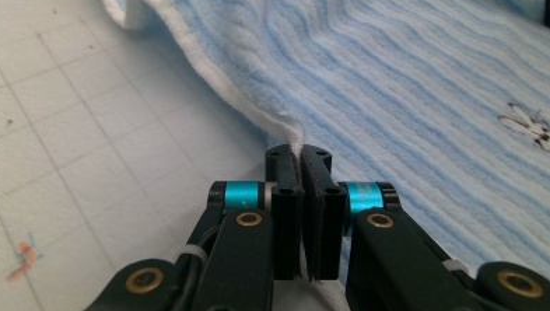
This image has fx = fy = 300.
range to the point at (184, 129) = 0.122 metres.
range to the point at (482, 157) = 0.142 metres.
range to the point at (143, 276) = 0.056 metres.
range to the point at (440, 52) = 0.178 metres.
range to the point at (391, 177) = 0.127 metres.
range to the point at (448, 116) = 0.152 metres.
